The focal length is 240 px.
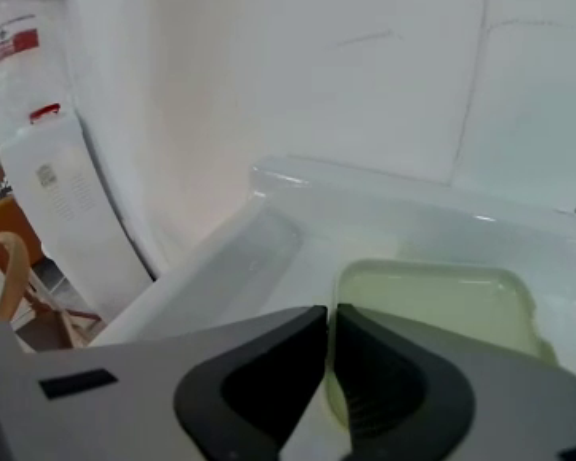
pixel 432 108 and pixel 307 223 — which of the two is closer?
pixel 432 108

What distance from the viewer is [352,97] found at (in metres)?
0.15

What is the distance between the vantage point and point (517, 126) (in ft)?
0.30

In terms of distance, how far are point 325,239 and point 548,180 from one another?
165mm

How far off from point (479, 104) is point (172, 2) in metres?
0.31

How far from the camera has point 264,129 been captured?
214 millimetres

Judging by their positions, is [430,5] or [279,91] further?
[279,91]

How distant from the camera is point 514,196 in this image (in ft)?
0.38

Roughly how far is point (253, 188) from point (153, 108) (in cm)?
23.6

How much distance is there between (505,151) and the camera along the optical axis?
10.6 centimetres

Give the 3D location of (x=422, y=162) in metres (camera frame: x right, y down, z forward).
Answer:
(0.093, -0.046, 0.146)

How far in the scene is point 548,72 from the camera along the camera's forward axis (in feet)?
0.21

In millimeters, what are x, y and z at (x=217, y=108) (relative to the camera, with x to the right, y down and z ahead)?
(-79, -125, 235)

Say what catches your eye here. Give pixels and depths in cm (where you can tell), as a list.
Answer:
- smooth white sink (306,197): 19.3 cm
- pale green dish (441,304)

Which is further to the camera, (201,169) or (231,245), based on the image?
(201,169)

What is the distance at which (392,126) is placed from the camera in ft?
0.47

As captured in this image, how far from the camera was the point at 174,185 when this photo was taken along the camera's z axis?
0.40 m

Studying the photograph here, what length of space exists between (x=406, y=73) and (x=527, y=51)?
75mm
